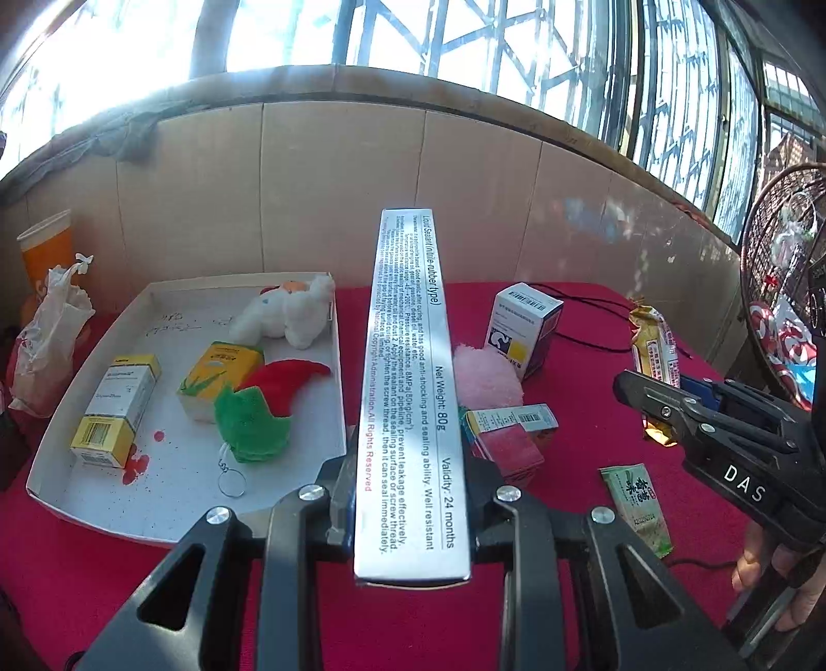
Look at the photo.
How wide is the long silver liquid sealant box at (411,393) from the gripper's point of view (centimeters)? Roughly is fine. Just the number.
3
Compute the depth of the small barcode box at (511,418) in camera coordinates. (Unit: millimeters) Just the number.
212
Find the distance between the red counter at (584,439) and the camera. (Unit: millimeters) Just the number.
245
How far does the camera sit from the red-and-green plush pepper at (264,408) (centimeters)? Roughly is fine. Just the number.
18
